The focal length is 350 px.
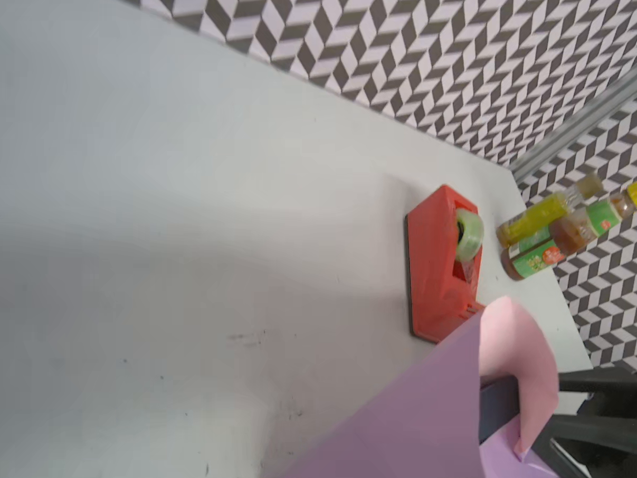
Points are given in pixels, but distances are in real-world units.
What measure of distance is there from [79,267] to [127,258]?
0.026m

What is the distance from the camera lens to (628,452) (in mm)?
156

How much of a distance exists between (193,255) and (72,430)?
125 mm

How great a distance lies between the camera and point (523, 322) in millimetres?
163

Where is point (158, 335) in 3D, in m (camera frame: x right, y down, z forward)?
(-0.102, 0.061, 0.241)

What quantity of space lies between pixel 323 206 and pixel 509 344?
0.249 meters

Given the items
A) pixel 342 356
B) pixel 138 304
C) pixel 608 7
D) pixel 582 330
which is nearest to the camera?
pixel 138 304

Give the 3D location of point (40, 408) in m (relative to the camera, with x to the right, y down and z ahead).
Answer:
(-0.142, 0.084, 0.196)

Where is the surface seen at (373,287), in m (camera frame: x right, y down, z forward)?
(0.061, 0.049, 0.367)

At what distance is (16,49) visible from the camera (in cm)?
29.8

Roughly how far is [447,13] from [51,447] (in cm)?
54.8

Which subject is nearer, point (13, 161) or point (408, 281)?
point (13, 161)

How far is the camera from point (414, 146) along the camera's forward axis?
1.896ft

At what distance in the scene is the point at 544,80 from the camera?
23.19 inches

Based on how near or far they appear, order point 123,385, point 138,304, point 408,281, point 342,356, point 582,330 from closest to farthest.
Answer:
point 123,385, point 138,304, point 342,356, point 408,281, point 582,330

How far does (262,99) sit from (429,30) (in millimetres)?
240

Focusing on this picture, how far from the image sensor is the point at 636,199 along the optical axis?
40.2 cm

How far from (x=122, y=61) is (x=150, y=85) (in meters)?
0.025

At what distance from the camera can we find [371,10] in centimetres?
44.9

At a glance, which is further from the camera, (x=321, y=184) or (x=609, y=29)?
(x=609, y=29)

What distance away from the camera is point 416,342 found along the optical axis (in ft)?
1.179

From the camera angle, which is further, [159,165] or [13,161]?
[159,165]

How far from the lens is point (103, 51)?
339mm
